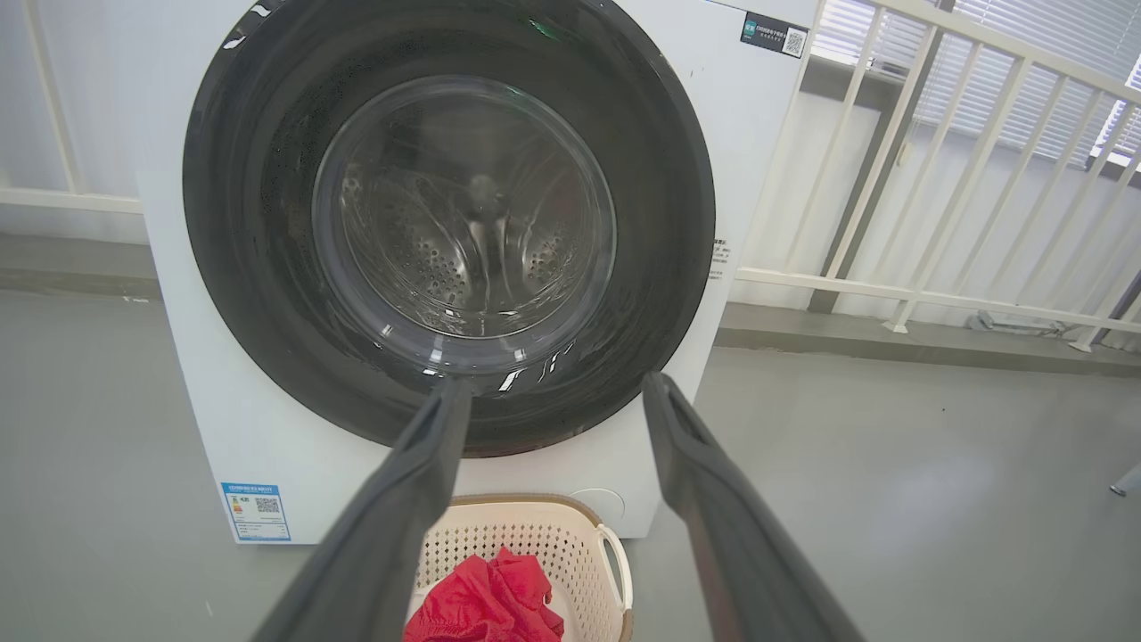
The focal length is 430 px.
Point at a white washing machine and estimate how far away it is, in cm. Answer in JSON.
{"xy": [453, 175], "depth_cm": 43.2}
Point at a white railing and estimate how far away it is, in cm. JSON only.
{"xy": [1020, 304], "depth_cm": 158.5}
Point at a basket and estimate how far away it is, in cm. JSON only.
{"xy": [540, 524], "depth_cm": 56.9}
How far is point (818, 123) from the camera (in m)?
1.351
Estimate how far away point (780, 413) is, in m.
1.078
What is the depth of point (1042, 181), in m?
1.397
